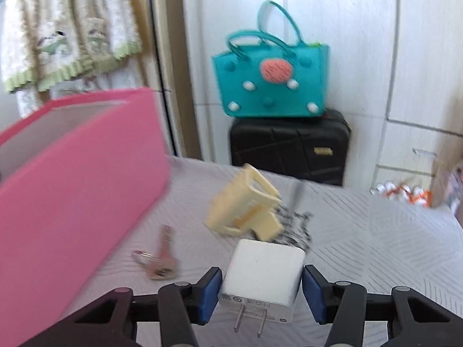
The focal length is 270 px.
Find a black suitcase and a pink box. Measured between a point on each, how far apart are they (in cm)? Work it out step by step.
Black suitcase: pixel (289, 146), depth ≈ 74.8 cm
Pink box: pixel (64, 184), depth ≈ 15.3 cm
Gap in the image plane ≈ 27.4 cm
Depth gap = 74.8 - 15.3 = 59.5 cm
Straight-line distance = sqrt(gap in the image plane^2 + depth gap^2) = sqrt(27.4^2 + 59.5^2) = 65.5 cm
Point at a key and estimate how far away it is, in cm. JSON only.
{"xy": [160, 256], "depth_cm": 21.2}
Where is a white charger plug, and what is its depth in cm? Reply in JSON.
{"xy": [265, 273], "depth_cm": 13.1}
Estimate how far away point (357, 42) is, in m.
0.69
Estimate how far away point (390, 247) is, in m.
0.22
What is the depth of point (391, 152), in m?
0.91
